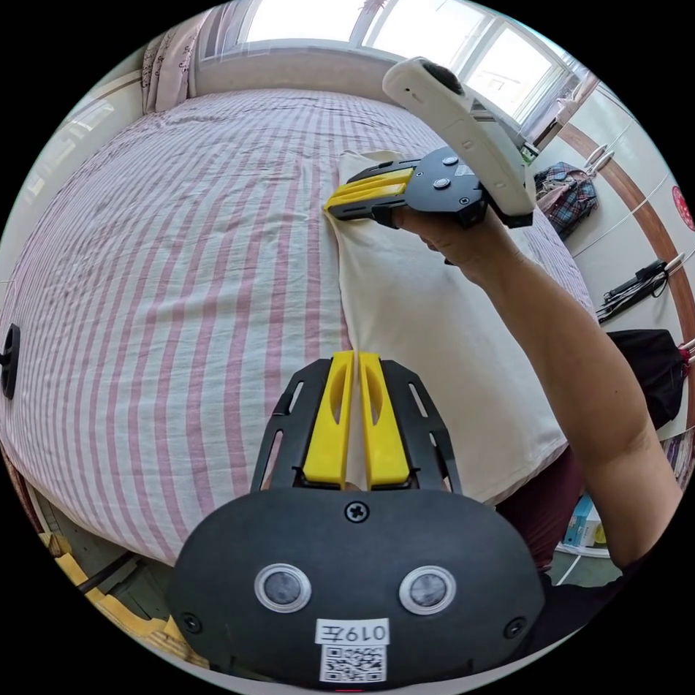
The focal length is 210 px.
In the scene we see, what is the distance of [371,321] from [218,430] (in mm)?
235

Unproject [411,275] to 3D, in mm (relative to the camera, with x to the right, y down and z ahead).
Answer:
(107, -121, 323)

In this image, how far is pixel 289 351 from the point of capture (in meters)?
0.248

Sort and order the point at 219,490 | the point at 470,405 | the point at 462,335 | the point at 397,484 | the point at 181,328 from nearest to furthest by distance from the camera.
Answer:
the point at 397,484, the point at 219,490, the point at 181,328, the point at 470,405, the point at 462,335

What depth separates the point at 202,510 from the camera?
0.156m

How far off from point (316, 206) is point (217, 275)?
0.229 meters

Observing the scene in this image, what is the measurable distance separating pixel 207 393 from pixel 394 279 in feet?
1.004

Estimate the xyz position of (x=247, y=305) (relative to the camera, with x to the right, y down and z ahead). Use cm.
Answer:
(-13.4, -5.6, 25.5)

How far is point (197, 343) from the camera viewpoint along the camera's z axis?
0.222 m

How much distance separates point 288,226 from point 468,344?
36.0 cm

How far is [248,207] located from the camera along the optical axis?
30.6 cm

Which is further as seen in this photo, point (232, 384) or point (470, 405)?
point (470, 405)

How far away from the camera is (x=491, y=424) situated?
26.5cm

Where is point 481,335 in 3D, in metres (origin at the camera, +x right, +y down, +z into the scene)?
(0.235, -0.022, 0.317)

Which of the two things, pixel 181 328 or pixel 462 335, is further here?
pixel 462 335

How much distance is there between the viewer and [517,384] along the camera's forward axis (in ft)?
1.001

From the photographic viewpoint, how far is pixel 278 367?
237mm

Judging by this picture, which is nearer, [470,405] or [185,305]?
[185,305]

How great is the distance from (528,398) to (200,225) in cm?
69.3

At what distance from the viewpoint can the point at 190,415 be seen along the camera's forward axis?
189 mm

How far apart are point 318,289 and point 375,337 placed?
0.346 ft

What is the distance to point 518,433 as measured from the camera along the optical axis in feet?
0.888

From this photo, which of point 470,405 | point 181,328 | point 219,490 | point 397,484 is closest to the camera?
point 397,484
